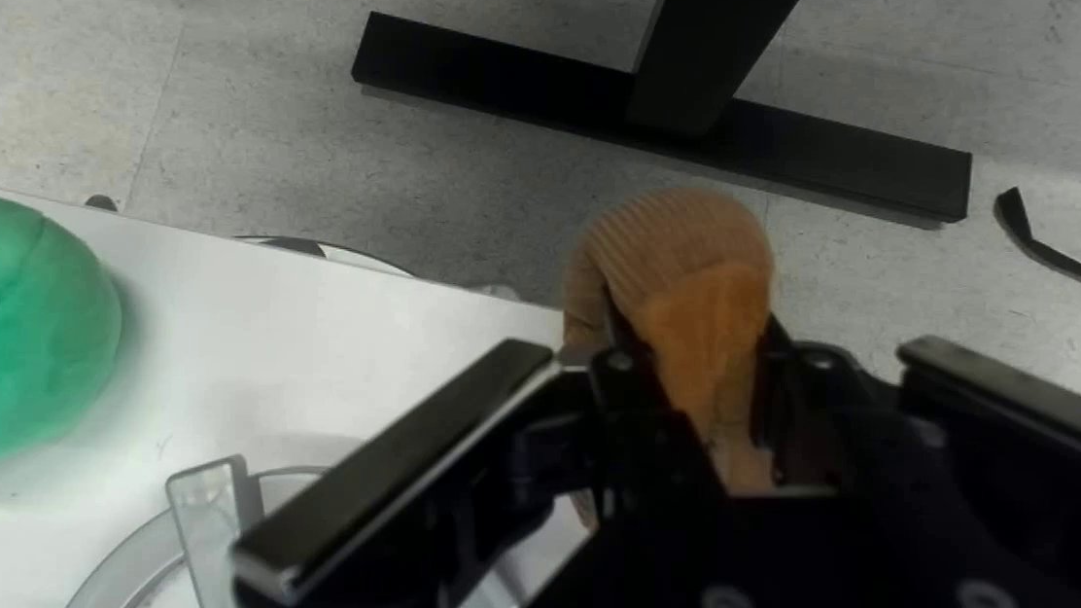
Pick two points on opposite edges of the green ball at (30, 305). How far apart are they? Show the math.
Actual size ≈ 6.0 cm
Edge pixels: (30, 208), (30, 443)
Apparent size = 443 − 208 = 235 px
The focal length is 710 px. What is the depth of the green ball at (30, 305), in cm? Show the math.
Distance from the camera = focal length × actual size / apparent size = 710 × 6.0 / 235 = 18.1 cm
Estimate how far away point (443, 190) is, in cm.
72.5
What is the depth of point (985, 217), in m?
0.74
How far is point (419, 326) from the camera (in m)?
0.23
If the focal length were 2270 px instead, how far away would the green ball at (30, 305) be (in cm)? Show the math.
Distance from the camera = focal length × actual size / apparent size = 2270 × 6.0 / 235 = 58.0 cm
